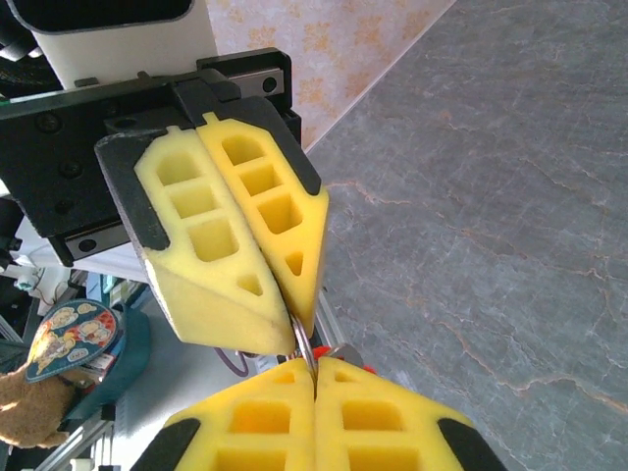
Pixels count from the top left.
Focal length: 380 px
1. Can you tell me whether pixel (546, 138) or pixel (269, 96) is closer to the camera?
pixel (269, 96)
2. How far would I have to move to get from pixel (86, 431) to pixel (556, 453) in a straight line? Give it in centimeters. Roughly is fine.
approximately 83 centimeters
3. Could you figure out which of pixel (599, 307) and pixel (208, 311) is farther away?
pixel (599, 307)
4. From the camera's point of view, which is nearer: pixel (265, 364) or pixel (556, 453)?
pixel (556, 453)
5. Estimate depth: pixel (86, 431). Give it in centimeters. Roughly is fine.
approximately 76 centimeters
